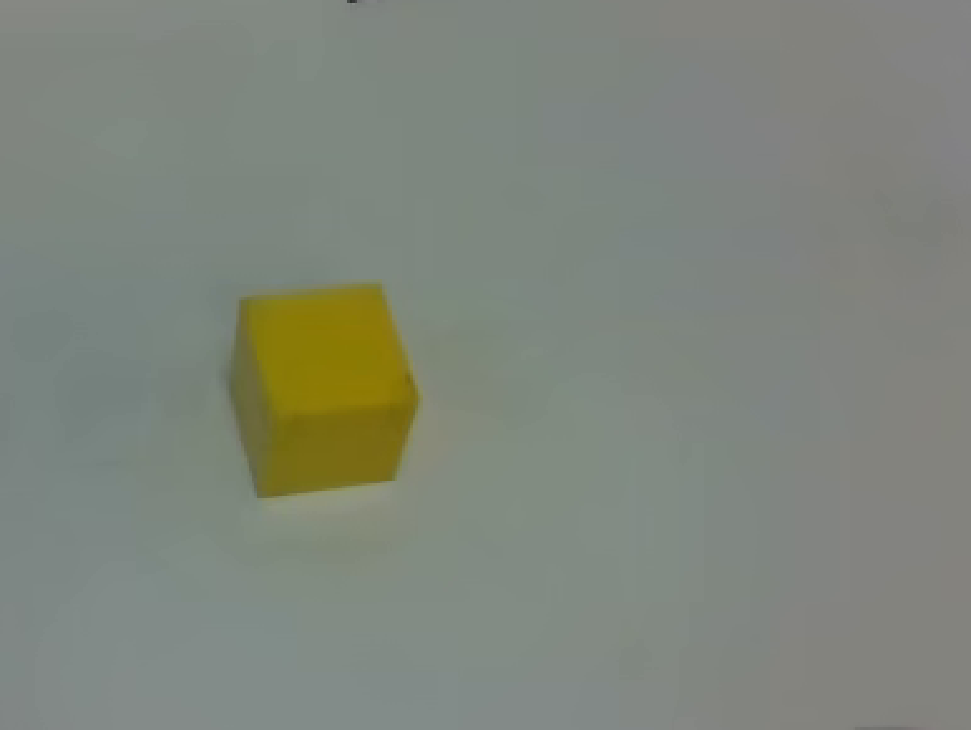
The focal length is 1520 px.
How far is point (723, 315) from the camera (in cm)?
43.9
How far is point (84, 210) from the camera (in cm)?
43.6
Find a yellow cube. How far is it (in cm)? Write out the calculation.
Position in the image: (323, 386)
Endpoints: (311, 294), (336, 486)
Apparent size = sqrt((336 - 311)^2 + (486 - 294)^2) = 194 px
True size: about 4.8 cm
Distance from the camera = focal length * true size / apparent size = 1520 * 4.8 / 194 = 37.6 cm
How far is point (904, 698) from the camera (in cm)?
37.2
